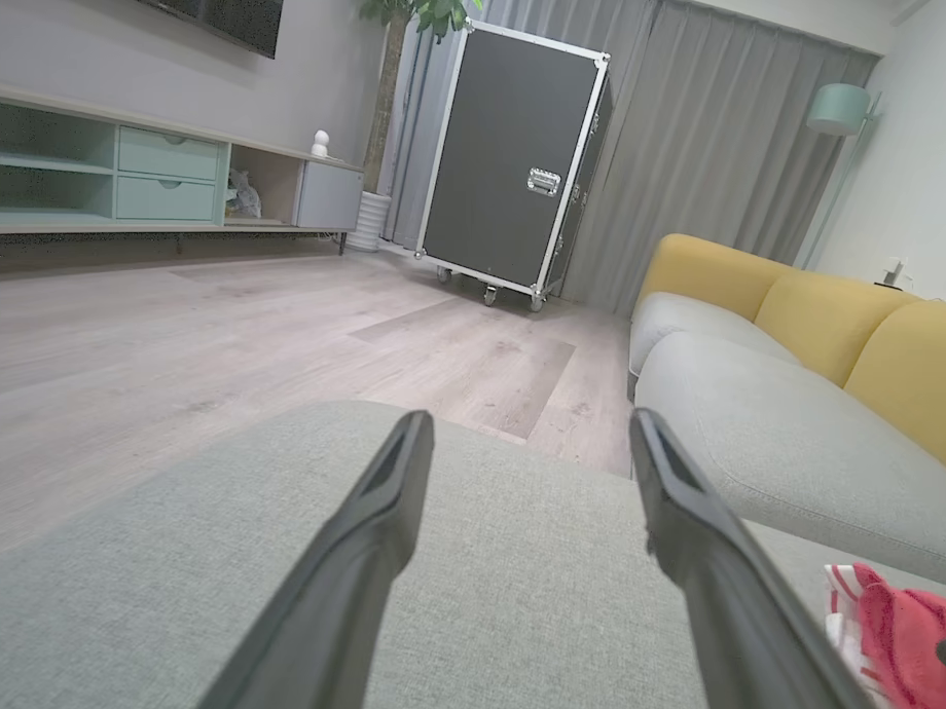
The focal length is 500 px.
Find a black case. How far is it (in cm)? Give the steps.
Position in the image: (511, 157)
Edges: (480, 282), (544, 38)
Size in the image = √((544 - 480)² + (282 - 38)²) = 252 px
Actual size ≈ 117.9 cm
Distance = focal length · actual size / size in the image = 500 · 117.9 / 252 = 233.9 cm
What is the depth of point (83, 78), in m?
1.60
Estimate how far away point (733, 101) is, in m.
3.22
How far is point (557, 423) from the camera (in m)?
1.50
